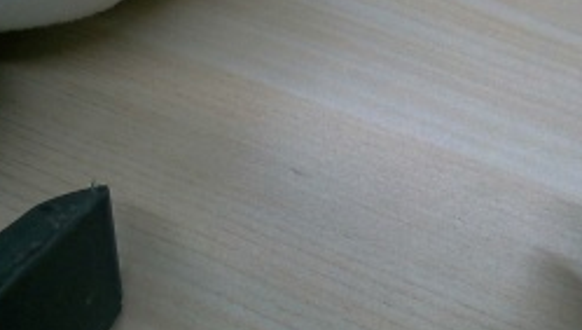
For this image, determine the depth of the surface at (x=92, y=200). Use inches. Round it.
3 inches.

What depth does the camera see the surface at (x=26, y=122) at? Use inches. Round it.
5 inches.

How much distance lies between the surface at (x=38, y=165) and the surface at (x=75, y=223), point to point? Use inches. Round it.
2 inches.

Compared with the surface at (x=456, y=181), is the surface at (x=75, y=223) farther from the camera?
Nope.

The surface at (x=38, y=165) — depth? Use inches. Round it.
4 inches.

Estimate the true distance between the surface at (x=410, y=172) and the surface at (x=169, y=256). Use inches. Round it.
2 inches.

What's the camera depth reading for the surface at (x=169, y=256)? Use inches. Round it.
4 inches.

